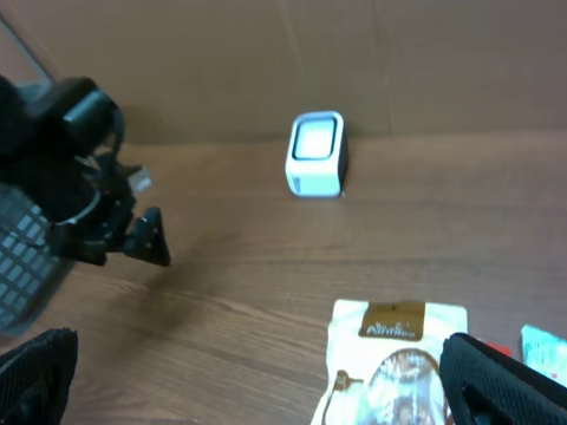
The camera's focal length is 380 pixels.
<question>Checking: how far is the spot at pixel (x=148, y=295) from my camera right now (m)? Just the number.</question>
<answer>0.622</answer>
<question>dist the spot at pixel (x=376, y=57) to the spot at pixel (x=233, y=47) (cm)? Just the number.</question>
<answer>24.7</answer>
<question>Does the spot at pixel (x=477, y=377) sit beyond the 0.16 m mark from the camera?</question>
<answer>no</answer>
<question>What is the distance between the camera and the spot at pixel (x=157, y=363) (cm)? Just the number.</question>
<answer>53.2</answer>
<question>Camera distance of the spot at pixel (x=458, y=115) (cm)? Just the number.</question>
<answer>62.4</answer>
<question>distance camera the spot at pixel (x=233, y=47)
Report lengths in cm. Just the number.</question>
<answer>66.7</answer>
